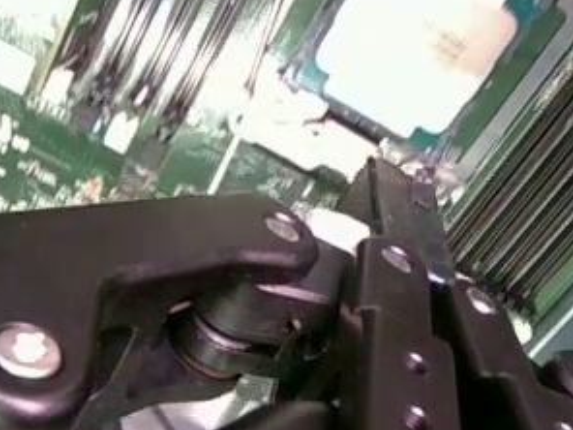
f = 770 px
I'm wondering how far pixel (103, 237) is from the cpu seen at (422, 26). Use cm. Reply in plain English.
The segment joining the cpu seen at (422, 26) and pixel (103, 237) has a length of 13.5 cm.
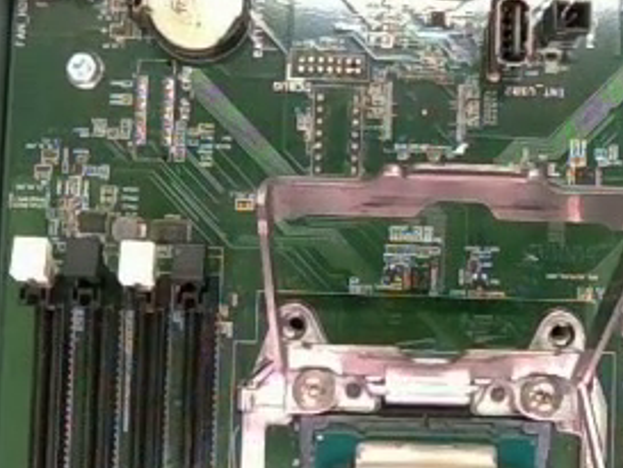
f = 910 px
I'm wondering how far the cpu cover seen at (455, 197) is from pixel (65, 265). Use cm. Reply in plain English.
The segment joining pixel (65, 265) and the cpu cover seen at (455, 197) has a length of 7.9 cm.
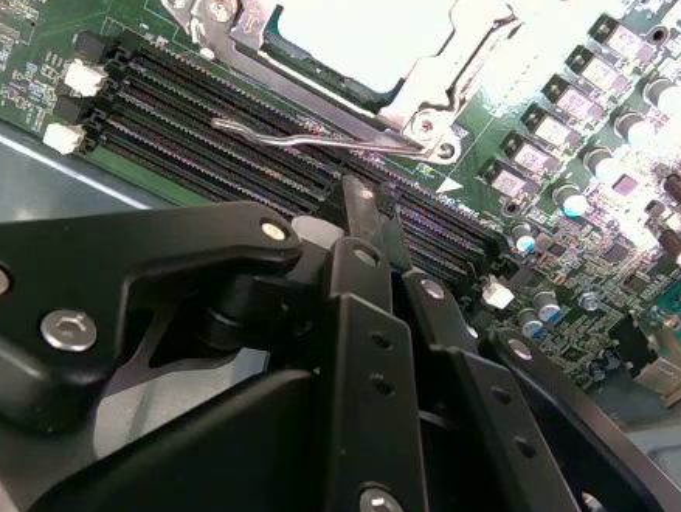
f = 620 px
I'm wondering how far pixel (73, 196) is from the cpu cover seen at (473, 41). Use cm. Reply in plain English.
The segment joining the cpu cover seen at (473, 41) and pixel (73, 196) has a length of 12.9 cm.
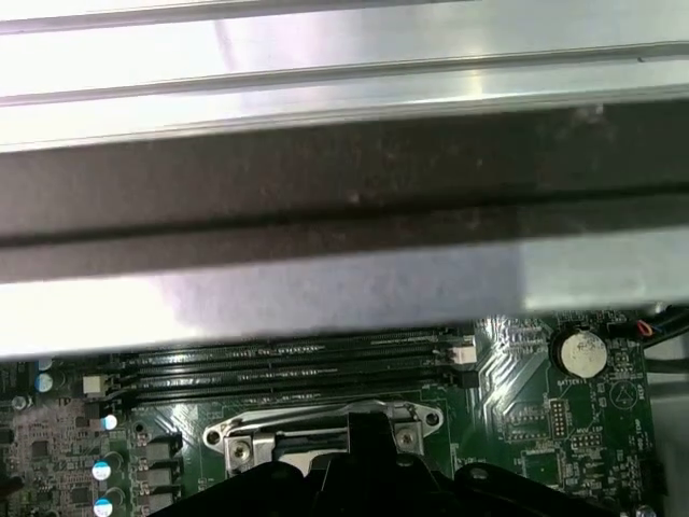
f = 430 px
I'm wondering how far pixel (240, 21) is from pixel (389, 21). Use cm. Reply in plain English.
The segment joining pixel (389, 21) and pixel (240, 21) has a length of 7.6 cm.
